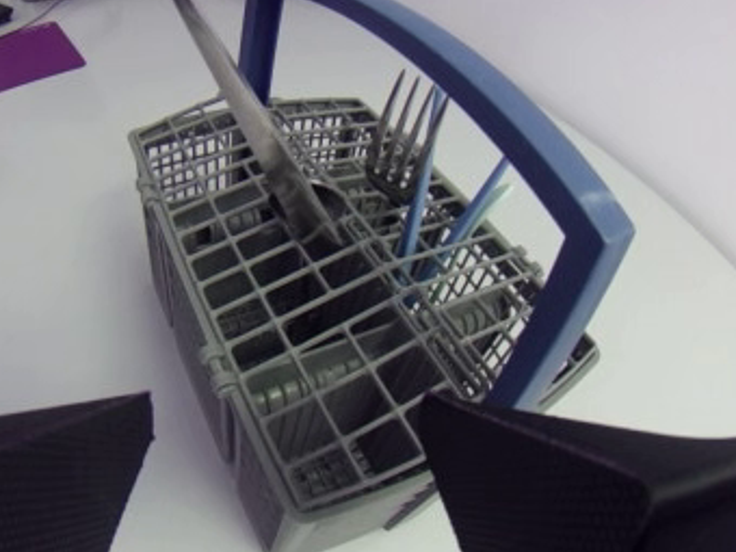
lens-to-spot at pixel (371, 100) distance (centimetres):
57.2
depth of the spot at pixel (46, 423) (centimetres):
6.0
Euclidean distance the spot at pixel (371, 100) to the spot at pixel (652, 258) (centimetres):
37.6
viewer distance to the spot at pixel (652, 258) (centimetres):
48.3
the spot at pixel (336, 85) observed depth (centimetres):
58.5
